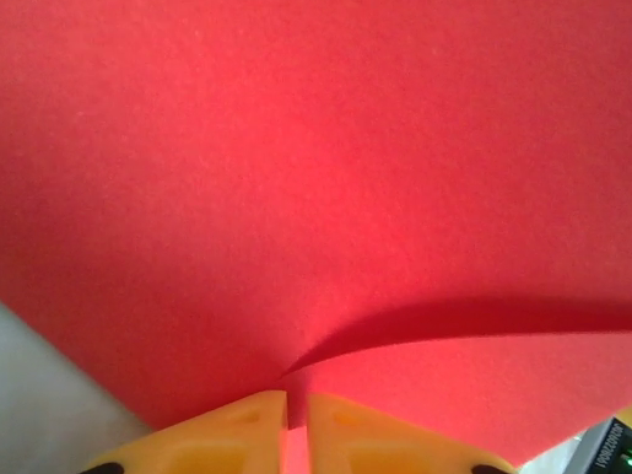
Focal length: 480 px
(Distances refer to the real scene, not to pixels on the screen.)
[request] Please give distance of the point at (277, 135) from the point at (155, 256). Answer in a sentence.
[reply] The point at (155, 256) lies at a distance from the point at (277, 135) of about 0.027 meters.
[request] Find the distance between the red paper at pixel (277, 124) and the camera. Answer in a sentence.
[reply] The red paper at pixel (277, 124) sits 0.077 meters from the camera.
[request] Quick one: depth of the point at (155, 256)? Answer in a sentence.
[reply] The image puts the point at (155, 256) at a depth of 0.074 meters.
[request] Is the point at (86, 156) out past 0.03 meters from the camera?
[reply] Yes.
